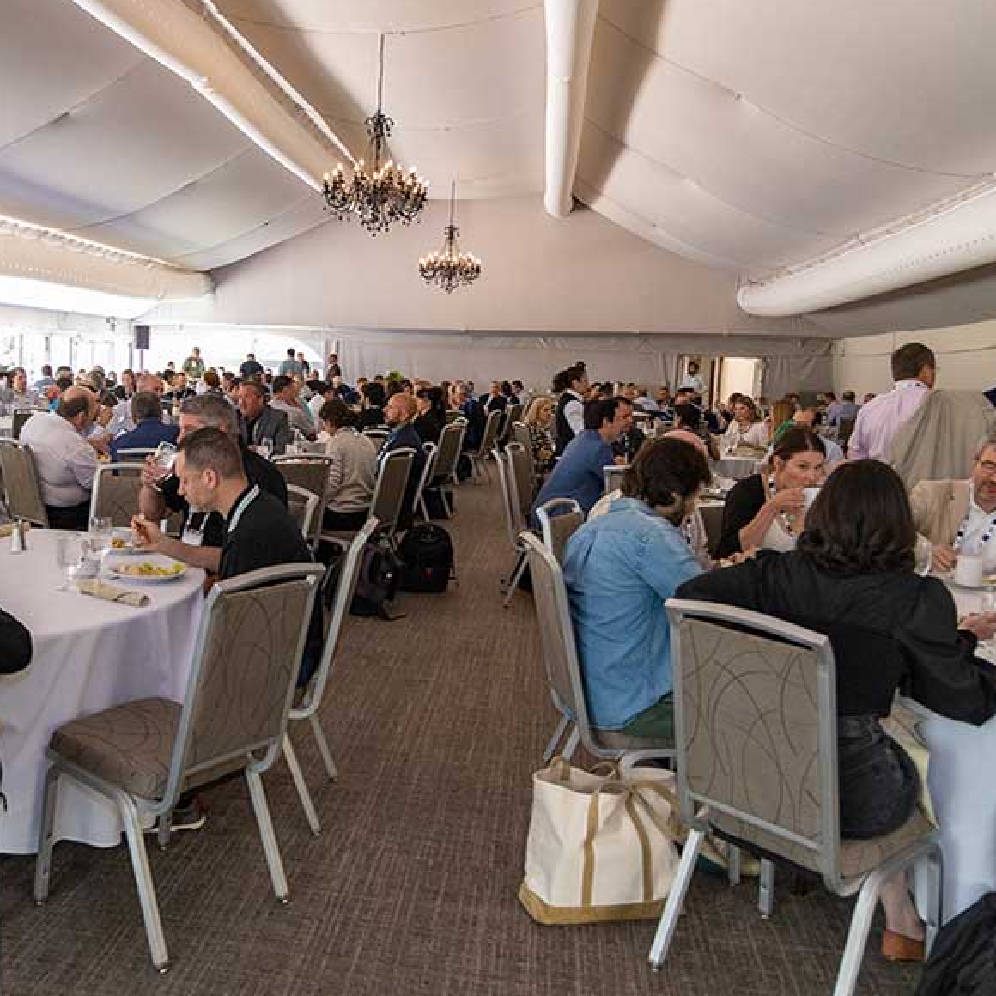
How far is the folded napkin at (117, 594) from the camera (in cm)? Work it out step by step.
Edge pixels: (76, 582), (149, 603)
Actual span ≈ 21.0 cm
Span in pixels = √((149 − 76)² + (603 − 582)²) = 76 px
Focal length ≈ 1020 px
Depth = focal length × actual span / span in pixels = 1020 × 21.0 / 76 = 281.8 cm
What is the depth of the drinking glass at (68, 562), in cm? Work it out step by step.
Edge pixels: (70, 533), (70, 590)
Actual span ≈ 17.1 cm
Span in pixels = 590 − 533 = 57 px
Depth = focal length × actual span / span in pixels = 1020 × 17.1 / 57 = 306.0 cm
